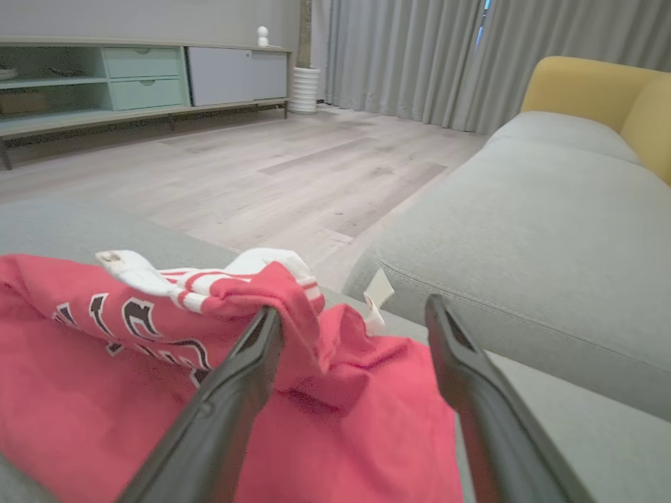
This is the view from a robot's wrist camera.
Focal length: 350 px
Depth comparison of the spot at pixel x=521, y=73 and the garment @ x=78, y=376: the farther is the spot at pixel x=521, y=73.
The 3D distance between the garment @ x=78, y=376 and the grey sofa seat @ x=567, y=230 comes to 1.9 ft.
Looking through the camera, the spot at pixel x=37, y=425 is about 0.5 ft away.
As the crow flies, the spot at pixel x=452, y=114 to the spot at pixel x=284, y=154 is 6.5 ft.
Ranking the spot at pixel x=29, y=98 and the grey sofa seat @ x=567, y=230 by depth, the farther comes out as the spot at pixel x=29, y=98.
